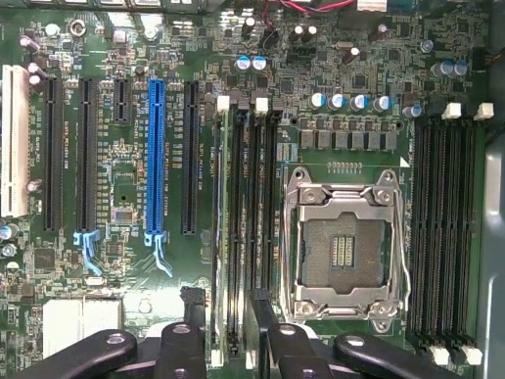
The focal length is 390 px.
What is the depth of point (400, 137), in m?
0.24
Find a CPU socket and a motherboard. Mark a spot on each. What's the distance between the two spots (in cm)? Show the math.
CPU socket: pixel (343, 229), depth ≈ 23.8 cm
Motherboard: pixel (223, 156), depth ≈ 23.4 cm
Difference across the image ≈ 8.7 cm
Depth difference = 23.8 - 23.4 = 0.4 cm
Total distance = sqrt(difference across the image^2 + depth difference^2) = sqrt(8.7^2 + 0.4^2) = 8.7 cm
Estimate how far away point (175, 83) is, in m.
0.23
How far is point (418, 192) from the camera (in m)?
0.24
